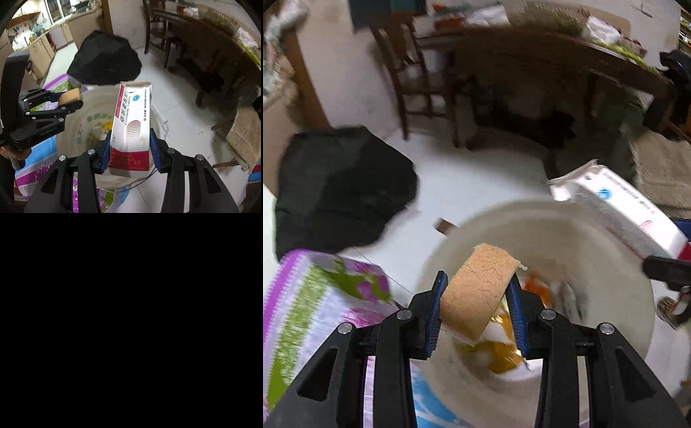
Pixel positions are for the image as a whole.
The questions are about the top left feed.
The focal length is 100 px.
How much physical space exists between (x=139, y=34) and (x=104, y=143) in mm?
1607

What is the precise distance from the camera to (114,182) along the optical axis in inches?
5.83

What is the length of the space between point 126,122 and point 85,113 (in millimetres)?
209

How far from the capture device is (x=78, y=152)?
24.1cm

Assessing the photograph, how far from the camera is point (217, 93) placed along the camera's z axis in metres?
0.895

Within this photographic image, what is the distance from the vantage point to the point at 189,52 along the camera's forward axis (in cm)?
101.7

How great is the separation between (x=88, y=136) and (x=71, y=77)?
0.289 meters

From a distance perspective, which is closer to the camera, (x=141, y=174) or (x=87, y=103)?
(x=141, y=174)

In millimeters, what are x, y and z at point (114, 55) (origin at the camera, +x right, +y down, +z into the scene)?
(-177, -551, 941)

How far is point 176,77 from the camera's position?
1043 mm

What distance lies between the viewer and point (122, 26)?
101.0 centimetres

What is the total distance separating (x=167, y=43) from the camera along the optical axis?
2.782 feet

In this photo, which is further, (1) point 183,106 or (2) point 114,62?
(2) point 114,62

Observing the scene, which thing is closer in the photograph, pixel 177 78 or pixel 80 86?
pixel 80 86

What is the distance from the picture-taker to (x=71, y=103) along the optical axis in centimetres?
10.6

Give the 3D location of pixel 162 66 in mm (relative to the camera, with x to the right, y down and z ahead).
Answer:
(389, -531, 1153)

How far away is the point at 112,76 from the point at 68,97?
3.098 feet

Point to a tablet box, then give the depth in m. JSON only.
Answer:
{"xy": [132, 124], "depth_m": 0.123}
